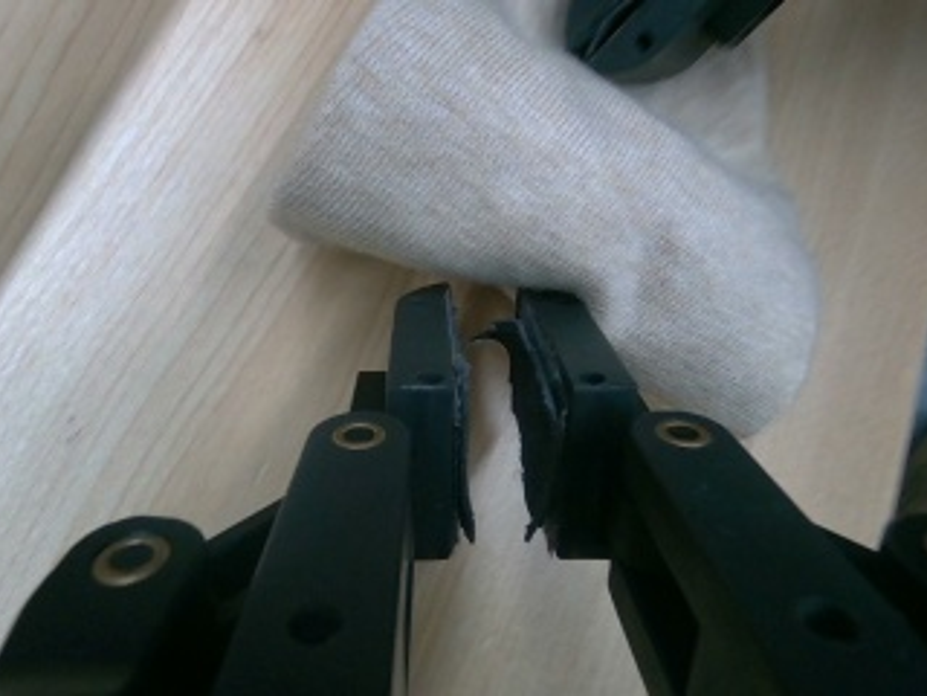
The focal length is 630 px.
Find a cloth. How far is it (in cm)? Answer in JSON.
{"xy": [493, 169], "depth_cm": 8.0}
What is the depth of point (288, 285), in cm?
11.6
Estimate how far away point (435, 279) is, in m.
0.11
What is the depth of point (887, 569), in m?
0.06
